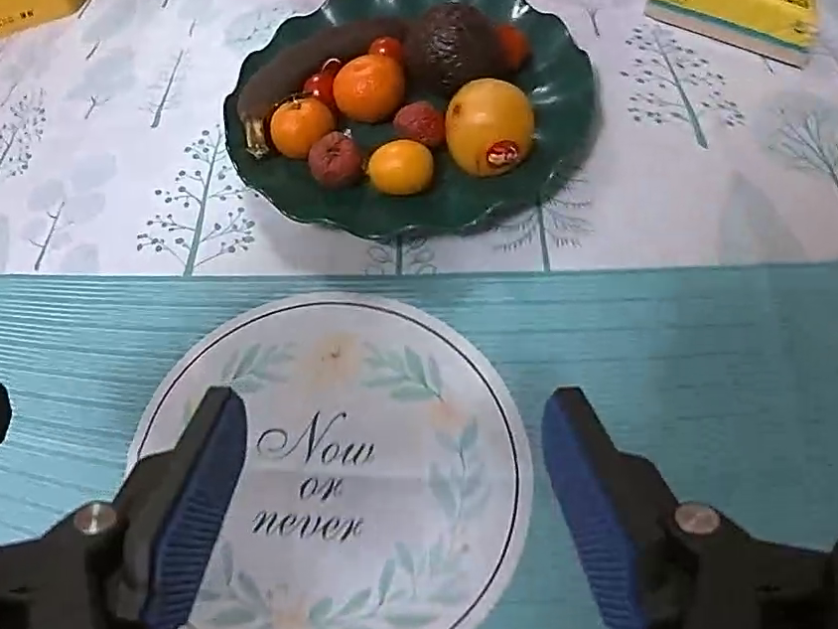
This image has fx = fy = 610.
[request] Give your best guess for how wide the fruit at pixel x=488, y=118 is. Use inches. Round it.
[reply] Around 2 inches, I'd say.
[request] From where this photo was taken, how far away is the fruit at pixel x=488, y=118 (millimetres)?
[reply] 320 millimetres or so.
